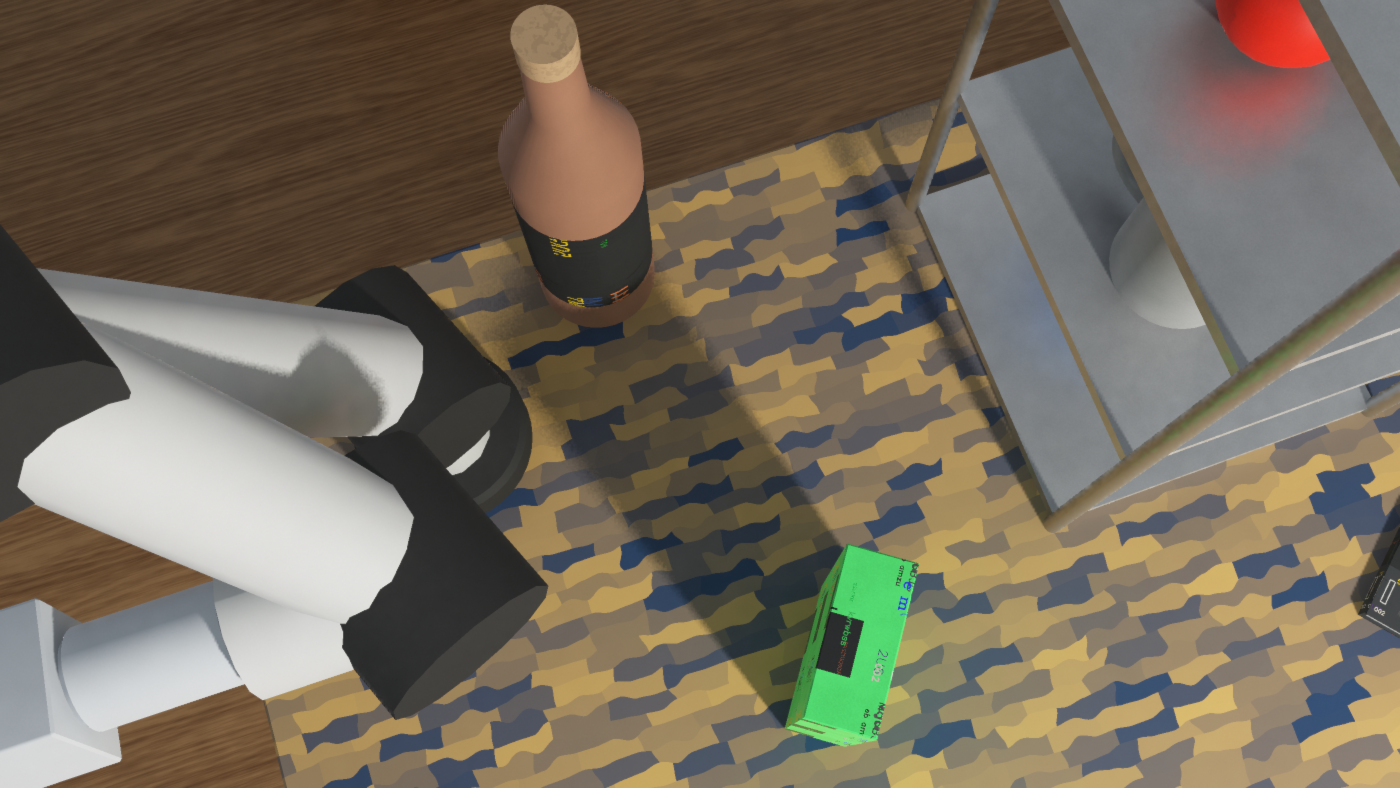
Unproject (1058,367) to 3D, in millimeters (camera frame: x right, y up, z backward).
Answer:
(230, 17, -866)

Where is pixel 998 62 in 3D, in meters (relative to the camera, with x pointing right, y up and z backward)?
(0.382, 0.424, -1.728)

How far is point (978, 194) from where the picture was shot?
35.40 inches

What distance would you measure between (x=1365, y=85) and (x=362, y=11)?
1.55 meters

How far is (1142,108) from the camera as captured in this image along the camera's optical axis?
0.57m

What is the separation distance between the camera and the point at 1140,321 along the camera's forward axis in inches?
28.02

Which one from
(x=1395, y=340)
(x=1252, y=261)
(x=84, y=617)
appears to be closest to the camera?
(x=1252, y=261)

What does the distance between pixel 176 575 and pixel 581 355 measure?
890 mm

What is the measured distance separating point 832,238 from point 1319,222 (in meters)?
0.38

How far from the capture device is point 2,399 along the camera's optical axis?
0.40 meters

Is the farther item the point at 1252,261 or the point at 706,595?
the point at 706,595

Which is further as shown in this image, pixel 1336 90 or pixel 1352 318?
pixel 1336 90

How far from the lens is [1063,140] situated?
0.74 meters

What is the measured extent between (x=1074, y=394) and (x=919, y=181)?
0.551ft

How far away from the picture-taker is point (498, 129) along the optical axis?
170.8cm

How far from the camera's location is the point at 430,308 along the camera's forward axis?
715 mm

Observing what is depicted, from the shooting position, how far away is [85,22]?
1754 millimetres
